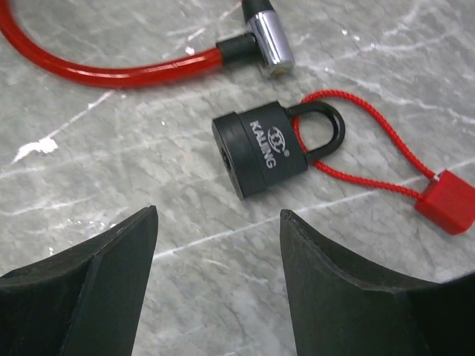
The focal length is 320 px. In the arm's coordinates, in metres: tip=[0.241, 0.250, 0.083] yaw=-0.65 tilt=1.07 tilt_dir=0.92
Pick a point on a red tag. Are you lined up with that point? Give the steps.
Red tag: pixel (450, 204)
Where the gripper would land if lowered straight down: (220, 225)
Error right in the image ≈ 0.151 m
Error up in the image ≈ 0.013 m
Image right, in the arm's axes = (cos(yaw), sin(yaw)) = (cos(-0.65), sin(-0.65)) = (0.796, -0.605)
Image up, in the arm's axes = (-sin(yaw), cos(yaw)) = (0.605, 0.796)
Move = error right · image right + error up · image up = 0.151 · (0.796, -0.605) + 0.013 · (0.605, 0.796) = (0.128, -0.081) m
Target = tip + move = (0.241, 0.250) + (0.128, -0.081) = (0.369, 0.169) m
Length of the move = √(0.128² + (-0.081)²) = 0.151 m
Lined up (within 0.02 m)? 0.151 ≥ 0.02, so no
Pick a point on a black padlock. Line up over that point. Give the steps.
Black padlock: pixel (265, 157)
Where the gripper would land if lowered straight down: (220, 225)
Error right in the image ≈ 0.029 m
Error up in the image ≈ 0.042 m
Image right, in the arm's axes = (cos(yaw), sin(yaw)) = (cos(-0.65), sin(-0.65)) = (0.796, -0.605)
Image up, in the arm's axes = (-sin(yaw), cos(yaw)) = (0.605, 0.796)
Move = error right · image right + error up · image up = 0.029 · (0.796, -0.605) + 0.042 · (0.605, 0.796) = (0.048, 0.016) m
Target = tip + move = (0.241, 0.250) + (0.048, 0.016) = (0.289, 0.266) m
Length of the move = √(0.048² + 0.016²) = 0.051 m
Lined up before the move (within 0.02 m)? 0.051 ≥ 0.02, so no
